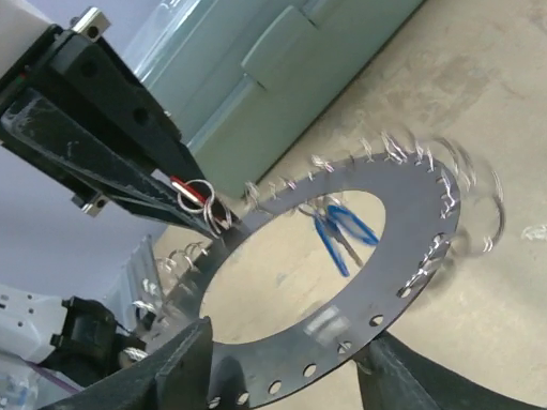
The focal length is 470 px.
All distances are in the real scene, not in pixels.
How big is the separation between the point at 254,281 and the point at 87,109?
36.7 cm

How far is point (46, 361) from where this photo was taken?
514 millimetres

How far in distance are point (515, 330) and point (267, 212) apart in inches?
7.92

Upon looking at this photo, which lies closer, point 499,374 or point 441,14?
point 499,374

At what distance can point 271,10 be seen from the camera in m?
0.537

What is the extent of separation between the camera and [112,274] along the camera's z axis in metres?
0.882

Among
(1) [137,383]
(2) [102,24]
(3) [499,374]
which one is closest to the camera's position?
(1) [137,383]

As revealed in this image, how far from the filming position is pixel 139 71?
555mm

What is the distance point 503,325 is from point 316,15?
0.386 m

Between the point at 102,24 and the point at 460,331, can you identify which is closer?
the point at 102,24

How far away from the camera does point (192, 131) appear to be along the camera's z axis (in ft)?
1.968

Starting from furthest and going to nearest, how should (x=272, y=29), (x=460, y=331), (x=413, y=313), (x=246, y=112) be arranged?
(x=246, y=112), (x=272, y=29), (x=413, y=313), (x=460, y=331)

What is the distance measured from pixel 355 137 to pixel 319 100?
0.288 feet

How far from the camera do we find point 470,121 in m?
0.434

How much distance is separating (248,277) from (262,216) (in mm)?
342

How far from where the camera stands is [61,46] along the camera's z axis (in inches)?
8.53

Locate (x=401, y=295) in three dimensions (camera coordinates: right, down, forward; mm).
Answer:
(35, 25, 124)

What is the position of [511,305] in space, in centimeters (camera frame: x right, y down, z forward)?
(17.0, 7.2, 32.1)

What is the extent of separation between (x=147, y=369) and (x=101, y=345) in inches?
19.79

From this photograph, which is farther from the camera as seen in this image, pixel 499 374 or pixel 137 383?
pixel 499 374

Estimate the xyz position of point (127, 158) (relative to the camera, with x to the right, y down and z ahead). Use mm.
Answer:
(-73, -23, 239)

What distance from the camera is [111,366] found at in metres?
0.555

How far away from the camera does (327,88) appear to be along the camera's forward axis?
1.972 ft
